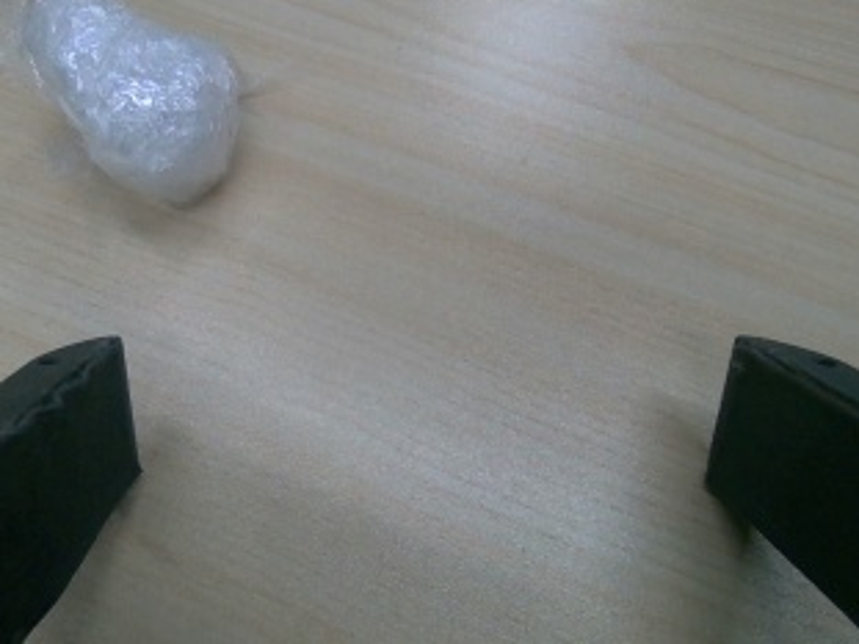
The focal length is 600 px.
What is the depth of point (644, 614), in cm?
9.2
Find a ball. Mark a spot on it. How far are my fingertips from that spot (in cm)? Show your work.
Where the fingertips would meet: pixel (411, 346), depth ≈ 11.2 cm
Ball: pixel (136, 95), depth ≈ 10.9 cm
Forward = object depth - fingertip depth = 10.9 - 11.2 = -0.3 cm
Right of the fingertips ≈ -5.0 cm
Down from the fingertips ≈ -4.6 cm
Total distance = √(forward² + right² + down²) = √((-0.3)² + (-5.0)² + (-4.6)²) = 6.8 cm
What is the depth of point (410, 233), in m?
0.12
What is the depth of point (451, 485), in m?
0.10
